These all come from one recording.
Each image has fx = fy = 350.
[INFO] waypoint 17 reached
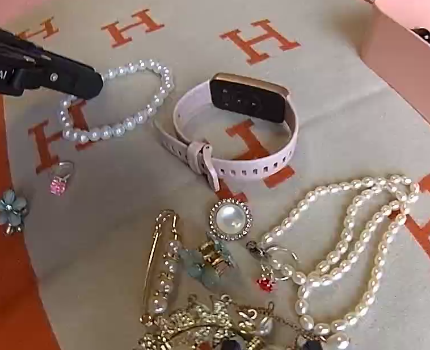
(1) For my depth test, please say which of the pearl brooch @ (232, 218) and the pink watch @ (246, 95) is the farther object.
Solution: Looks like the pink watch.
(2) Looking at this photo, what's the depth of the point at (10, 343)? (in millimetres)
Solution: It's roughly 137 mm from the lens.
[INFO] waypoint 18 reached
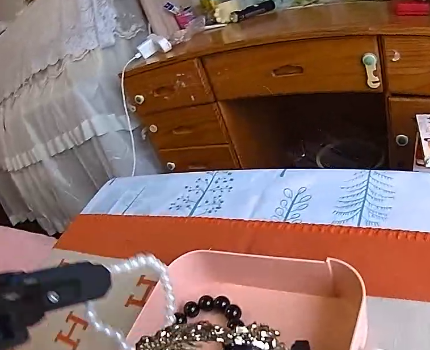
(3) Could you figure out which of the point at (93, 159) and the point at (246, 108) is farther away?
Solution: The point at (93, 159) is deeper.
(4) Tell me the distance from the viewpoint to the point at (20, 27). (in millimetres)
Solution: It's roughly 1443 mm from the lens.
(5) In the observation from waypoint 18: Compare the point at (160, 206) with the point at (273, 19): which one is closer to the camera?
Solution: The closer one is the point at (160, 206).
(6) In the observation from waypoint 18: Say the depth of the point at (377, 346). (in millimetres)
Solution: Its depth is about 214 mm.
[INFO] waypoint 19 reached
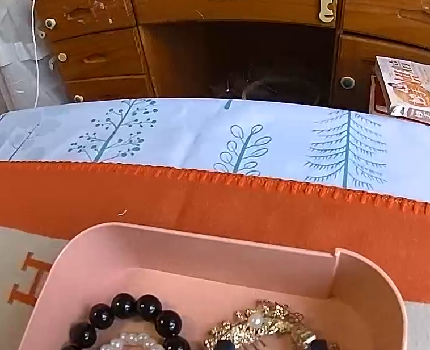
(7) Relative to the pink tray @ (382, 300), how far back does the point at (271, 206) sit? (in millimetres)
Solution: That's about 93 mm.
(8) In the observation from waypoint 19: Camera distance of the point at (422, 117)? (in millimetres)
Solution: Close to 453 mm.
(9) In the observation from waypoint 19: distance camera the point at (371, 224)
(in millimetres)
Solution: Depth: 207 mm.
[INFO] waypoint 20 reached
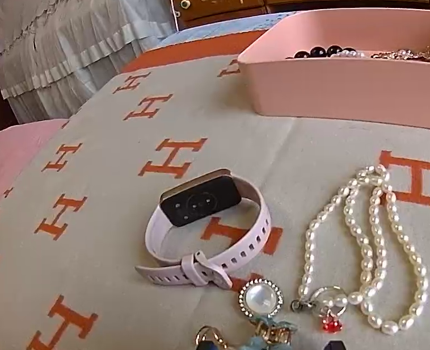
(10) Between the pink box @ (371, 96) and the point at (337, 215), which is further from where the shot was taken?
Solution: Probably the pink box @ (371, 96).
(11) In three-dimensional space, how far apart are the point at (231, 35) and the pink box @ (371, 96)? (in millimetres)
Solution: Around 307 mm, point to point.
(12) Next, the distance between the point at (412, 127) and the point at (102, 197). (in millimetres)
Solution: The distance is about 230 mm.
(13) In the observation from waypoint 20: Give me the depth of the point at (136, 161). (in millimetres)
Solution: 284 mm or so.
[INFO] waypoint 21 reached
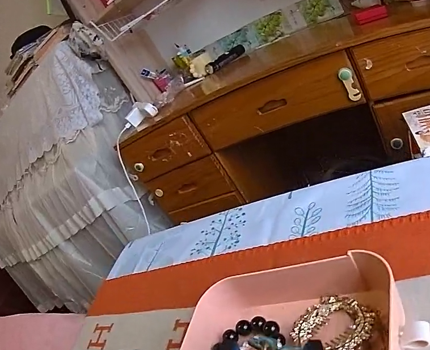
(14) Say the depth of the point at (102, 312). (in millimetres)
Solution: 485 mm.
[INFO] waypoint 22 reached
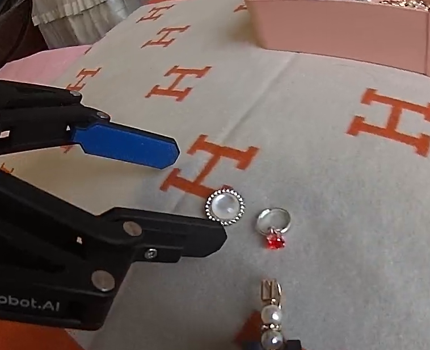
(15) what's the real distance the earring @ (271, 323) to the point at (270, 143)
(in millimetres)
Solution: About 104 mm apart.
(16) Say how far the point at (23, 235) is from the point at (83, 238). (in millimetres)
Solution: They're about 21 mm apart.
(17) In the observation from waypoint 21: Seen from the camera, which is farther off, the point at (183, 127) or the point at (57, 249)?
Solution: The point at (57, 249), I'd say.
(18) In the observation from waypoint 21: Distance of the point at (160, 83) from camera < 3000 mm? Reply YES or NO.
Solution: YES.
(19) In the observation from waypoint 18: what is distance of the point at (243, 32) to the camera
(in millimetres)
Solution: Somewhere near 1010 mm.
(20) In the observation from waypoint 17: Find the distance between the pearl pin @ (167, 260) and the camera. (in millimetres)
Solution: I'd estimate 152 mm.
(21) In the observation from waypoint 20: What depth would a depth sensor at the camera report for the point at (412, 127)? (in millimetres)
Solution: Approximately 199 mm.
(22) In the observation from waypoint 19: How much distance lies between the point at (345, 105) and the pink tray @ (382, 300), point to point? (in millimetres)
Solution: It's about 758 mm.
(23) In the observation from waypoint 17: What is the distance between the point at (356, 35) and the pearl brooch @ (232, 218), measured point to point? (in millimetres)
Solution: Straight line: 190 mm.
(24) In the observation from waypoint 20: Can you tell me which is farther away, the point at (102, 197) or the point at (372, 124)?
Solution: The point at (102, 197) is the more distant one.
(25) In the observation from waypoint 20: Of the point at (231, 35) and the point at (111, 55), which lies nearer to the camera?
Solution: That would be the point at (231, 35).
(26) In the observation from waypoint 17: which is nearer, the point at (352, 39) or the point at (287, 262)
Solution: The point at (287, 262) is closest.
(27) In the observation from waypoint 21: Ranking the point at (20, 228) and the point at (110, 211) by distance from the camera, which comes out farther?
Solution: the point at (20, 228)
